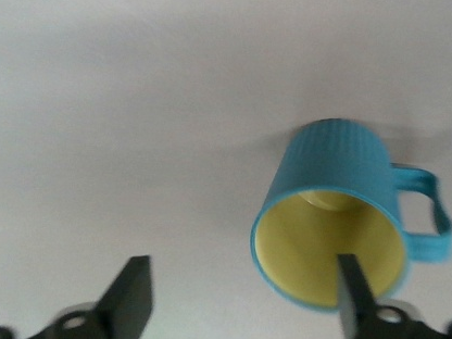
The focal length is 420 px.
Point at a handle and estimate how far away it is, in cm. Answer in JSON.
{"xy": [428, 248], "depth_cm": 26.2}
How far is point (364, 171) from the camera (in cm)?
22.1
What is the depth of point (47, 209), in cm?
36.6
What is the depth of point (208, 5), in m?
0.274
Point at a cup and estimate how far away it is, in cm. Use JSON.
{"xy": [341, 153], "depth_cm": 23.4}
